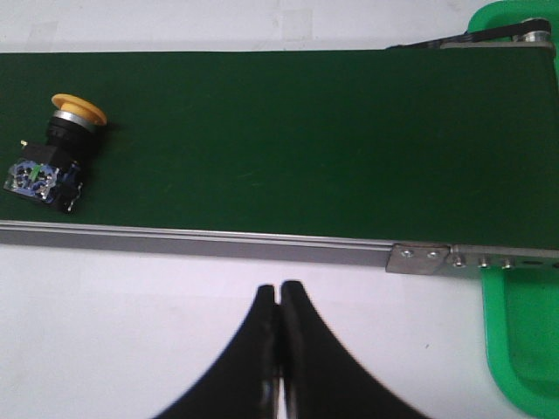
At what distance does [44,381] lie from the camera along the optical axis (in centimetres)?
32.8

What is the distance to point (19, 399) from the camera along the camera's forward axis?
0.33m

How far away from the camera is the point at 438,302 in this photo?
12.42 inches

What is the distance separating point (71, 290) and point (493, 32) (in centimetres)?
38.6

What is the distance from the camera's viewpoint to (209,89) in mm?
323

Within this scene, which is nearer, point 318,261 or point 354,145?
point 354,145

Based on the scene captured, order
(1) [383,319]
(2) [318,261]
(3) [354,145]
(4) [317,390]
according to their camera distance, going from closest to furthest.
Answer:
(4) [317,390], (3) [354,145], (1) [383,319], (2) [318,261]

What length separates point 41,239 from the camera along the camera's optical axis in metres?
0.37

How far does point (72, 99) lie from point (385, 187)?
217 mm

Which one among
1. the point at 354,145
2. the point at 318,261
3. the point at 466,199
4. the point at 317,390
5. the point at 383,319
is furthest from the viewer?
the point at 318,261

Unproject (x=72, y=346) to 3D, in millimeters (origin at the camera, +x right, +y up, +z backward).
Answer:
(-164, -114, -336)

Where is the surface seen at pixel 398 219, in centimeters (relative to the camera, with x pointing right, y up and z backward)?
(7.3, -1.2, -27.0)

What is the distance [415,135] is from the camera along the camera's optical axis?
29.0 cm

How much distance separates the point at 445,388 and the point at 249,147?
21.4 cm

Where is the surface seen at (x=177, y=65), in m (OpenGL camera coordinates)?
(-0.082, 0.105, -0.335)

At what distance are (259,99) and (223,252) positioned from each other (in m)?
0.13

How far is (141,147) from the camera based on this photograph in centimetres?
31.2

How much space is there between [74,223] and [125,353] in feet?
0.36

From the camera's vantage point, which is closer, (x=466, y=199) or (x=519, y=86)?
(x=466, y=199)

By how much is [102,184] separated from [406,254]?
213 mm

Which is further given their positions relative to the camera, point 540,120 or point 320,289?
point 320,289

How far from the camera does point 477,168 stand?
0.905 feet

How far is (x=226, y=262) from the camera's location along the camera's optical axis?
350mm
